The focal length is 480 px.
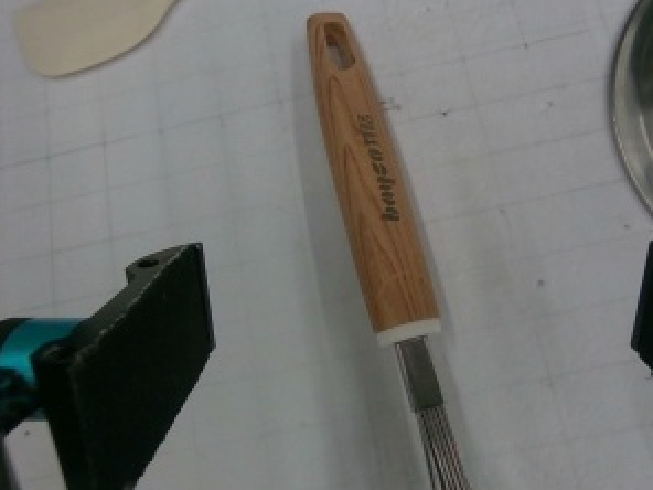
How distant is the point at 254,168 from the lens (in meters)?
0.181

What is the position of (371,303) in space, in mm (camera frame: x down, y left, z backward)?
(17, -14, -141)

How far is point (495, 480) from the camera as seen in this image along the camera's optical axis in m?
0.145

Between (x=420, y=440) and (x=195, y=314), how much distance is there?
0.094m

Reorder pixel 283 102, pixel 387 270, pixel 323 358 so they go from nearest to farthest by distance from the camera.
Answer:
pixel 387 270
pixel 323 358
pixel 283 102

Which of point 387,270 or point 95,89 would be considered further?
point 95,89

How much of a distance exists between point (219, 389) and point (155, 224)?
65 millimetres

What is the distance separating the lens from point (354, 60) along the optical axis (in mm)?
168

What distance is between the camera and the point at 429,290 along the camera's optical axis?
0.141m

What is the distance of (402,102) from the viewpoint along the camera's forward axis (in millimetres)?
176

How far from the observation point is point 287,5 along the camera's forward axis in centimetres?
19.3

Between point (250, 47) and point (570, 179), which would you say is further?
point (250, 47)

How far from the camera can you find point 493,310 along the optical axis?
0.508 ft

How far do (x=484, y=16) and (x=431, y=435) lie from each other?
15.2cm

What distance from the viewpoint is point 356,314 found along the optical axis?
163 mm

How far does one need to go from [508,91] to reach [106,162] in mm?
154

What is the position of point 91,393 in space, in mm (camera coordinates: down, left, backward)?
(19, 30, -64)
